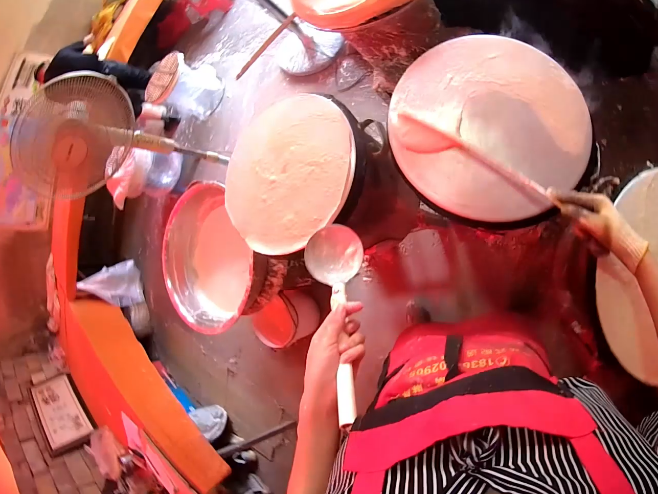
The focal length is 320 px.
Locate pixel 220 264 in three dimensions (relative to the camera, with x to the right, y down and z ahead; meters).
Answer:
(-0.415, 0.061, 1.159)

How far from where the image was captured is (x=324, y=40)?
1614 millimetres

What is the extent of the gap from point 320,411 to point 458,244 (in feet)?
3.66

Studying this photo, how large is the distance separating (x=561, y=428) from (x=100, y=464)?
8.023ft

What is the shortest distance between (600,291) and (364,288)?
1162 mm

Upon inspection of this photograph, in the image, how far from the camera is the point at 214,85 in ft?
6.82

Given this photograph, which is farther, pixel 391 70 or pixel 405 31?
pixel 391 70

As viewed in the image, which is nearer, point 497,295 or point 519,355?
point 519,355

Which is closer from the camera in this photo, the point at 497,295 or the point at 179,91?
the point at 497,295

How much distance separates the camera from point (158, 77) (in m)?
1.71

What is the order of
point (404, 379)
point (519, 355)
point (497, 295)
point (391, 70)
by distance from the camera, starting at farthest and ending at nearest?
point (497, 295), point (391, 70), point (404, 379), point (519, 355)

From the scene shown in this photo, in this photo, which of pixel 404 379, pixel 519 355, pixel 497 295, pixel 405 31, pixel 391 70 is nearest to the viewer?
pixel 519 355

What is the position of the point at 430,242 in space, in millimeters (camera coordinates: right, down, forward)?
(446, -23, 1351)

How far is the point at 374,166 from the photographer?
0.69 m

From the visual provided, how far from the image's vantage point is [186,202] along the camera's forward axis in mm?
1116

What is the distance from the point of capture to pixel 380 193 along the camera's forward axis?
0.74m

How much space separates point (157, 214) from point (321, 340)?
257.9cm

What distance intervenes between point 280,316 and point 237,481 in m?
1.52

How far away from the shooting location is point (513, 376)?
247mm

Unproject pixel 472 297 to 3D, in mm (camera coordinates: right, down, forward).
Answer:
(627, 216, 1267)

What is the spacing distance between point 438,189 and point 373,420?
39.5 centimetres

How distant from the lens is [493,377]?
9.97 inches

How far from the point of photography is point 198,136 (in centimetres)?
222.1
